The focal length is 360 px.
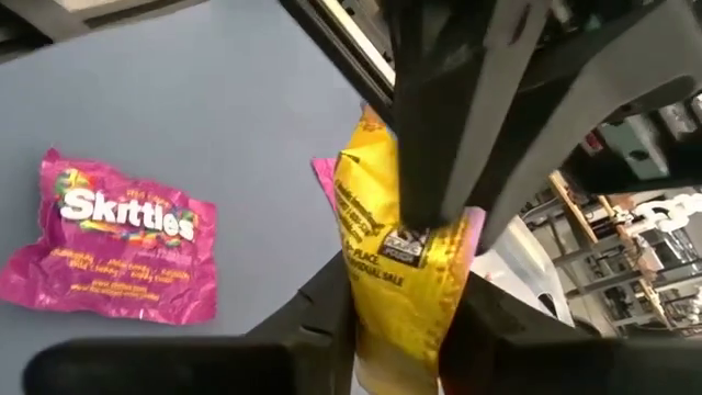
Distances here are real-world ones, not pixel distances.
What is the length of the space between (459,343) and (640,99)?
0.09 meters

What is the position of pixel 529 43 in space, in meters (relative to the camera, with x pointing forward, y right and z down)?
(0.075, 0.037, -0.033)

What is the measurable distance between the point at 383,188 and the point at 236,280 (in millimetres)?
151

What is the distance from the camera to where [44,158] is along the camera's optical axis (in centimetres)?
14.9

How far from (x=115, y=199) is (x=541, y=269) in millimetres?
481

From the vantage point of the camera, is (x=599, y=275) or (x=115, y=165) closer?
(x=115, y=165)

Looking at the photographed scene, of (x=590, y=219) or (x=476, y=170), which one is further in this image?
(x=590, y=219)

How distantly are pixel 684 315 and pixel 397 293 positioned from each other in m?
5.09

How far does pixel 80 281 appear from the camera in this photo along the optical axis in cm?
13.9

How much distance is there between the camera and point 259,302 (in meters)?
0.20

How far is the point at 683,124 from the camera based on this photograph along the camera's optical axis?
0.396 ft

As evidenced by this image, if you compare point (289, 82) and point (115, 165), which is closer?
point (115, 165)

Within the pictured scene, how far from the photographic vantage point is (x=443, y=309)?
0.228 ft

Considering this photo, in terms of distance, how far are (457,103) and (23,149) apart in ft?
0.59

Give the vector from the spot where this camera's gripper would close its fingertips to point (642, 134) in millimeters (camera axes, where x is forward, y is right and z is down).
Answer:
(16, 92, -42)

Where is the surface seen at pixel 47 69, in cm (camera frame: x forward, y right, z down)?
(17.3, -15.0, -6.3)

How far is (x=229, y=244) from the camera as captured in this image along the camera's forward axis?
0.677ft

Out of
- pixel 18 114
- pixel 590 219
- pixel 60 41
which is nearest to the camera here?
pixel 18 114

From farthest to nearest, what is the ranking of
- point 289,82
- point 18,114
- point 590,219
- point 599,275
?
point 599,275
point 590,219
point 289,82
point 18,114

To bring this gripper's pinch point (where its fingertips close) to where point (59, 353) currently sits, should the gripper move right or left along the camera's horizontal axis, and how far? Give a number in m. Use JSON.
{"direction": "left", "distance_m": 0.039}

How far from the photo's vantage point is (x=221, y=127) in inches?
9.56

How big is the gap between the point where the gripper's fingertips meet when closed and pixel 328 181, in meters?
0.20

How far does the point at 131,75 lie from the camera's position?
208 millimetres

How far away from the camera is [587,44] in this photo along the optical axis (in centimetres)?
8.8

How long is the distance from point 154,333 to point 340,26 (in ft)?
1.38

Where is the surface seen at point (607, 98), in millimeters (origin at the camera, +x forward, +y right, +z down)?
(85, 61, -24)

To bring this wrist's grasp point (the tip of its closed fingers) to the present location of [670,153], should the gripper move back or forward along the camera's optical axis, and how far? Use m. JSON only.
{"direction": "forward", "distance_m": 0.020}
